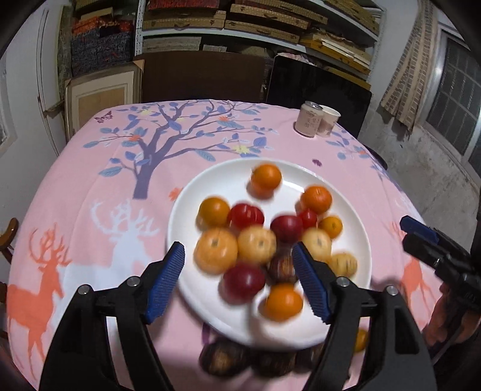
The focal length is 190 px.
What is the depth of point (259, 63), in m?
1.024
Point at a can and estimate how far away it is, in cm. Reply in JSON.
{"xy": [308, 119], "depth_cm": 44.0}
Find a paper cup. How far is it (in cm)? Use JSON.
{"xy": [329, 120], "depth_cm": 45.6}
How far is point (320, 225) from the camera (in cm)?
21.6
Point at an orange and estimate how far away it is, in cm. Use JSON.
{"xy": [266, 177], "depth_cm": 25.0}
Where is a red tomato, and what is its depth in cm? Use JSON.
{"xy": [246, 215], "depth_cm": 19.2}
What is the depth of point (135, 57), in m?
0.814
